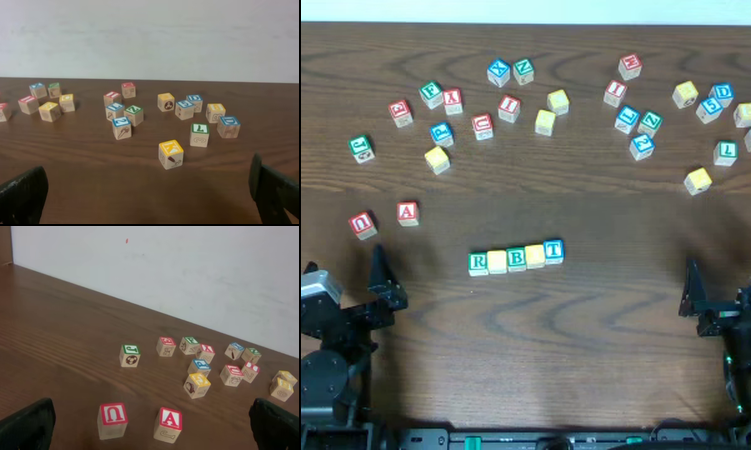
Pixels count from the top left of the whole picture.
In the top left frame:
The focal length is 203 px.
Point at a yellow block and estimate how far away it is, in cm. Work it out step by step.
Location: (171, 152)
Opposite edges: (167, 141), (175, 167)
Size in pixels = √((175 − 167)² + (167 − 141)²) = 27 px
True size ≈ 4.2 cm
Distance from the camera = focal length × true size ÷ size in pixels = 203 × 4.2 ÷ 27 = 31.6 cm
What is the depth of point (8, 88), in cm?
58.6
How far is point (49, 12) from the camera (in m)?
0.543
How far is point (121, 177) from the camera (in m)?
0.300
